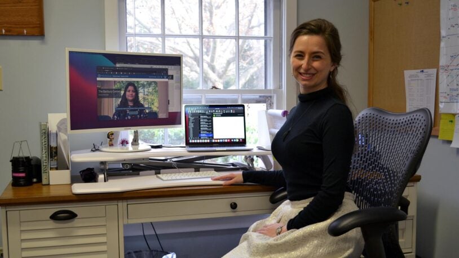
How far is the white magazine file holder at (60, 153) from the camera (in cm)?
203.3
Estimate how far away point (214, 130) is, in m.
2.334
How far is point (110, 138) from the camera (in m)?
2.254
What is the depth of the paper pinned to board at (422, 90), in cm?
242.8
